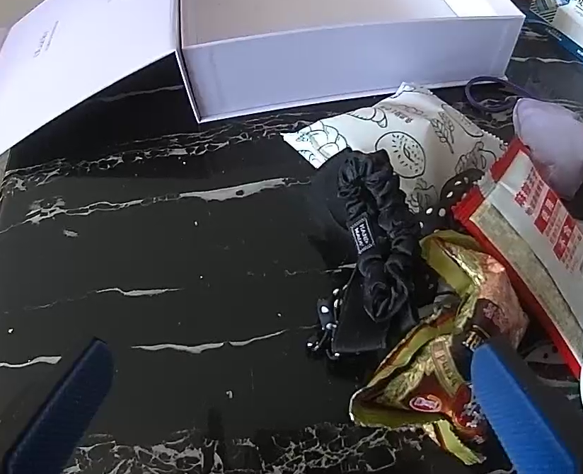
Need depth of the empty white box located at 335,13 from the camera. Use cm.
31.8 centimetres
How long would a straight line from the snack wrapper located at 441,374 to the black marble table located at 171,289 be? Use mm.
138 millimetres
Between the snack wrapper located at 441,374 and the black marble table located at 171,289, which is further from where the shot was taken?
the black marble table
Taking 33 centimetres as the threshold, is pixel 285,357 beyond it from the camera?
no
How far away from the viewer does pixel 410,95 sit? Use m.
0.229 metres
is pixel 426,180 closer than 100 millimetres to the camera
no
